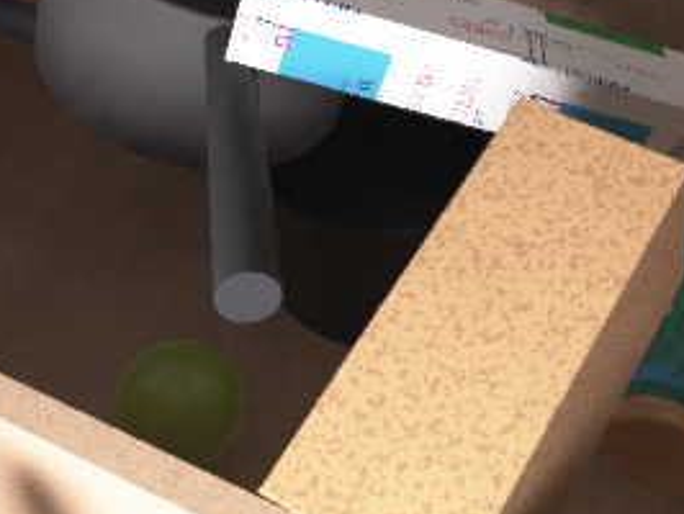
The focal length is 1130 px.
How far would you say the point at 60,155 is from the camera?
0.750 meters

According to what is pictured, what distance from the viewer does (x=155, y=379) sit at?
54.7 cm

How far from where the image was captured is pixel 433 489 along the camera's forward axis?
0.308 metres

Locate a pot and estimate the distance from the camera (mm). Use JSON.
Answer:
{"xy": [153, 50], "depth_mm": 511}

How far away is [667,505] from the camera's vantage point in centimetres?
54.8

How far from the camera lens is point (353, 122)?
70.7 cm

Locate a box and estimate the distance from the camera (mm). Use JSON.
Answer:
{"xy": [495, 361], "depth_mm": 321}

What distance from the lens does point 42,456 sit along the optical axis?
34.8 cm

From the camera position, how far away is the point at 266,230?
1.277 ft
